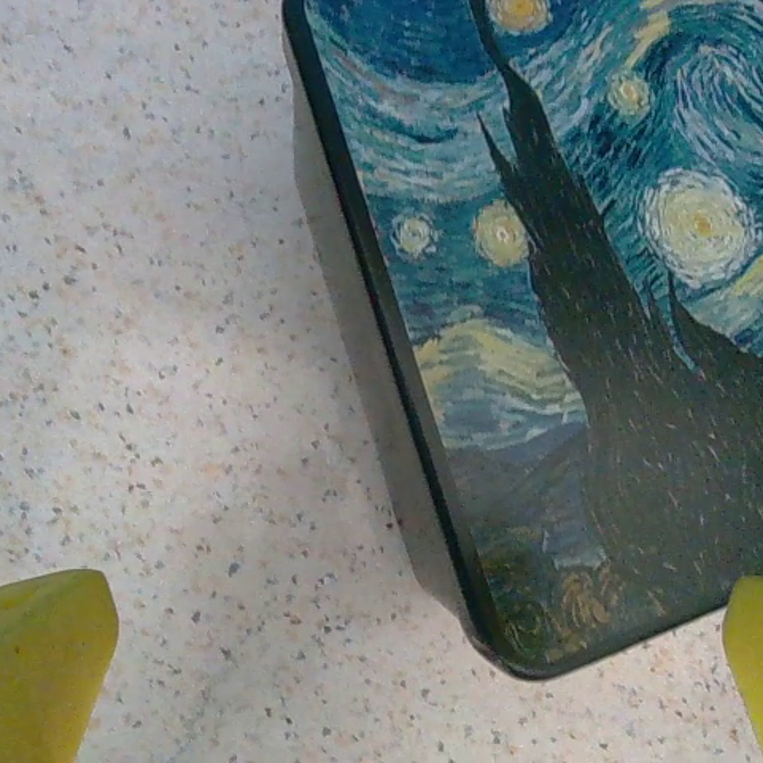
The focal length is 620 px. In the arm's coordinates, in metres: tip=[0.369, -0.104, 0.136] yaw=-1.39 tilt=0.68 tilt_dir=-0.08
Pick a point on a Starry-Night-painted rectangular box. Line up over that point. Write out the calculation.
Starry-Night-painted rectangular box: pixel (625, 218)
Going straight down, the gripper lands at: (344, 544)
Error right in the picture ≈ 0.060 m
Error up in the picture ≈ 0.086 m
Picture right, in the arm's axes = (cos(yaw), sin(yaw)) = (cos(-1.39), sin(-1.39)) = (0.180, -0.984)
Picture up, in the arm's axes = (-sin(yaw), cos(yaw)) = (0.984, 0.180)
Move = error right × picture right + error up × picture up = 0.060 × (0.180, -0.984) + 0.086 × (0.984, 0.180) = (0.095, -0.044) m
Goal = tip + move = (0.369, -0.104) + (0.095, -0.044) = (0.464, -0.148) m
Distance to move = √(0.095² + (-0.044)²) = 0.105 m
Lined up to begin with (within 0.02 m)? 0.105 ≥ 0.02, so no
